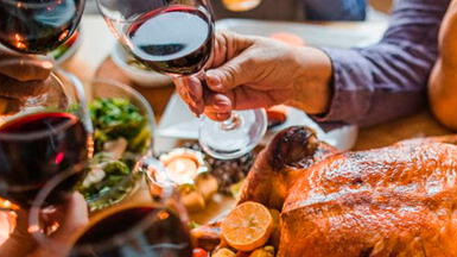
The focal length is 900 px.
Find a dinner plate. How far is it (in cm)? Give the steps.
Location: (294, 118)
Endpoints: (162, 120), (356, 135)
Apparent span = √((356 − 162)² + (135 − 120)²) = 195 px
Actual span ≈ 21.9 cm
Depth = focal length × actual span / apparent span = 900 × 21.9 / 195 = 101.1 cm
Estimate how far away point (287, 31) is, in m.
1.091
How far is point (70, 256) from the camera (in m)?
0.613
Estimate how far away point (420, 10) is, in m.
1.028
